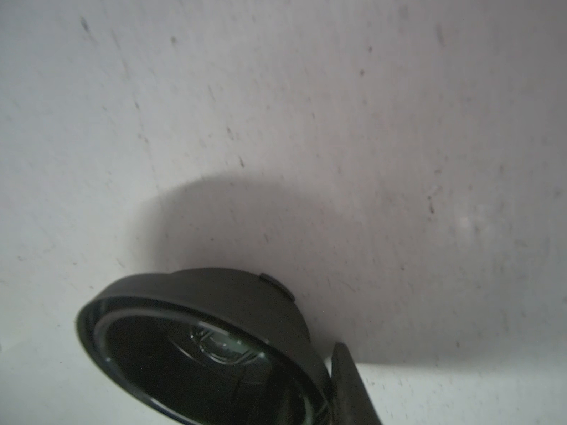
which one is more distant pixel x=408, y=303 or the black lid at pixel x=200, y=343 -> the black lid at pixel x=200, y=343
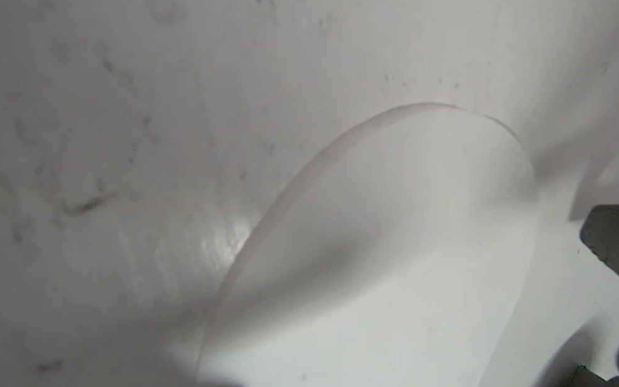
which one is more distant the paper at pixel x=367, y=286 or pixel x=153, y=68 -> the paper at pixel x=367, y=286
